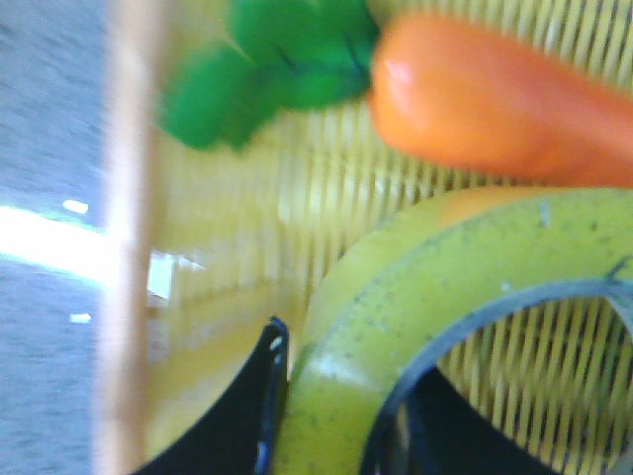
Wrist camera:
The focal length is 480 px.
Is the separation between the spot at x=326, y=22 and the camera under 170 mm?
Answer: Yes.
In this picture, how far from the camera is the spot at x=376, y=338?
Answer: Roughly 74 mm.
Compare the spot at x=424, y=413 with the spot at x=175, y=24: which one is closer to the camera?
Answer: The spot at x=424, y=413.
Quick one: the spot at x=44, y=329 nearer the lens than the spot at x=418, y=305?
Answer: No.
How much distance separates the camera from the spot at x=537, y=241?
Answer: Roughly 71 mm.
